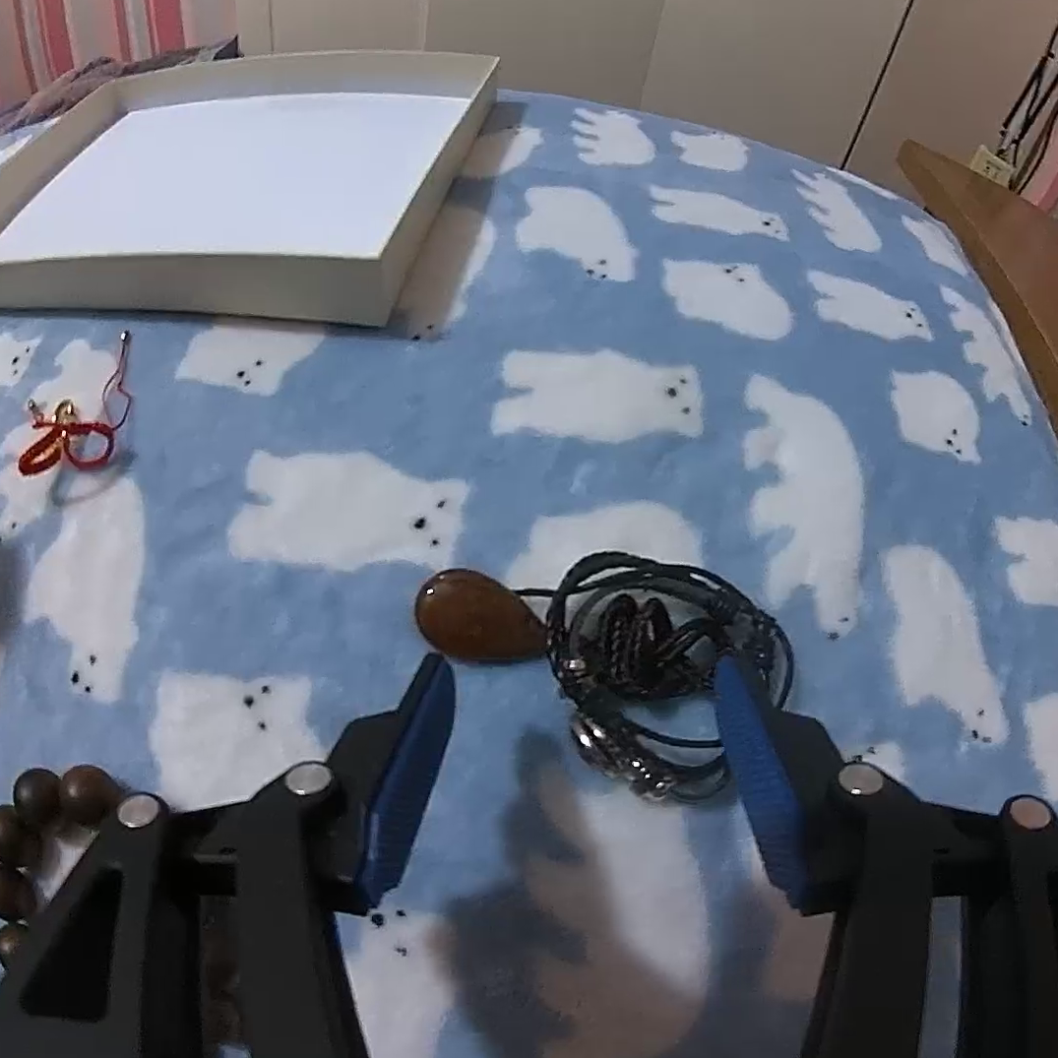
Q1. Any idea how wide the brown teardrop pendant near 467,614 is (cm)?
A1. 3.3 cm

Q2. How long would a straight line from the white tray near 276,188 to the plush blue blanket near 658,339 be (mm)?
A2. 219 mm

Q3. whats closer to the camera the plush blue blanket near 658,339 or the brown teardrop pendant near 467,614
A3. the brown teardrop pendant

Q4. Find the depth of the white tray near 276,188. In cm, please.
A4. 26.0 cm

